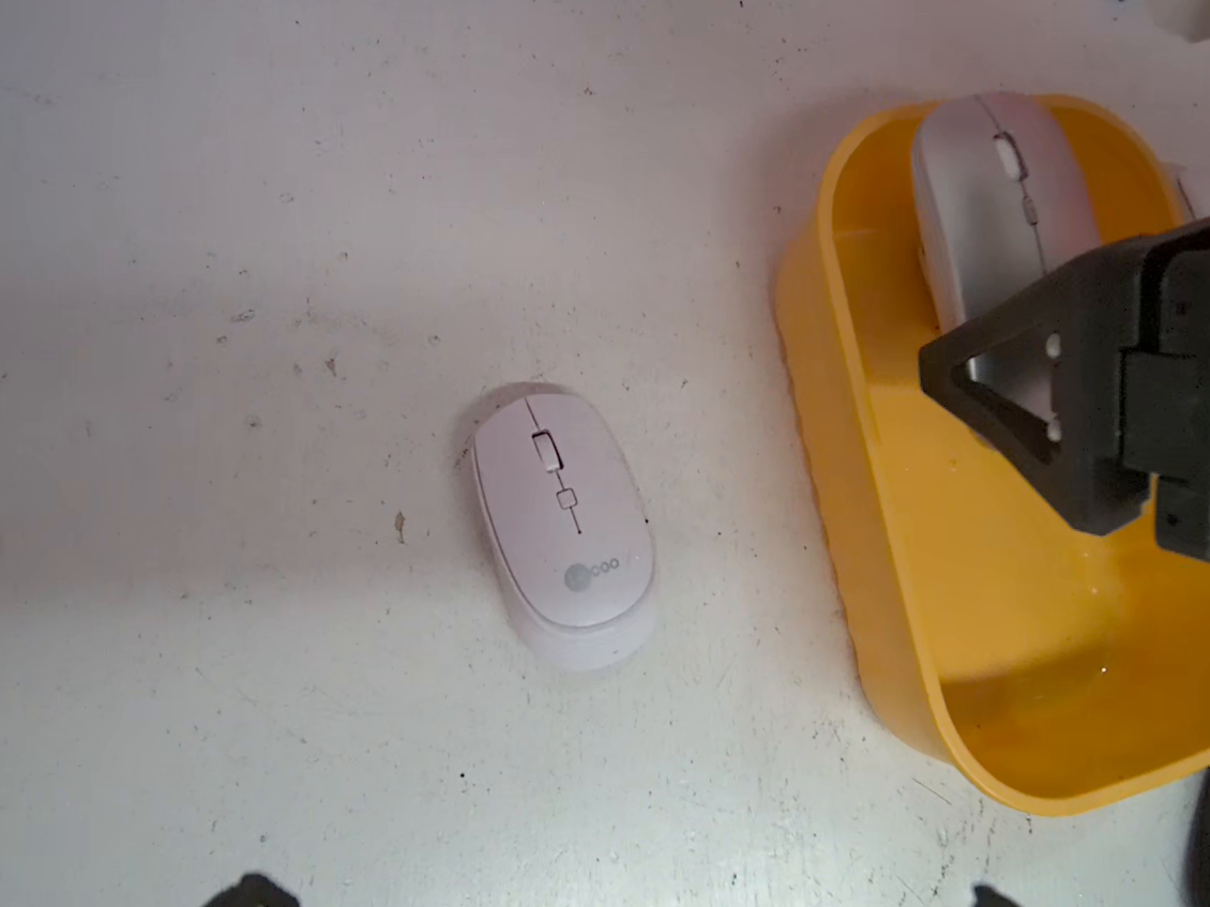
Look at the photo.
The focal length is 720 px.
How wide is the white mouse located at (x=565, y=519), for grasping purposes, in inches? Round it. 2 inches.
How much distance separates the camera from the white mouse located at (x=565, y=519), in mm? 257 millimetres.
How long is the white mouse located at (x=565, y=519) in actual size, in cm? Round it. 10 centimetres.
